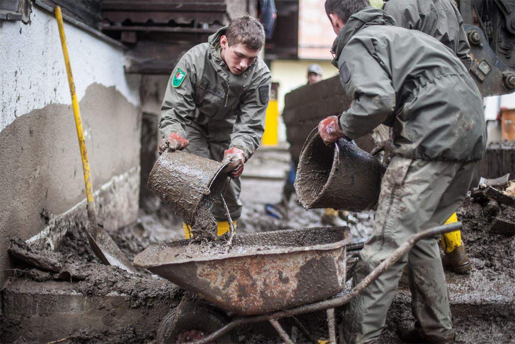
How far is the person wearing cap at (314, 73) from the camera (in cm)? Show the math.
Edge pixels: (312, 63), (312, 83)
True size ≈ 32.7 cm
Size in the image = 83 − 63 = 20 px
Focal length ≈ 450 px
Depth = focal length × true size ÷ size in the image = 450 × 32.7 ÷ 20 = 735.8 cm
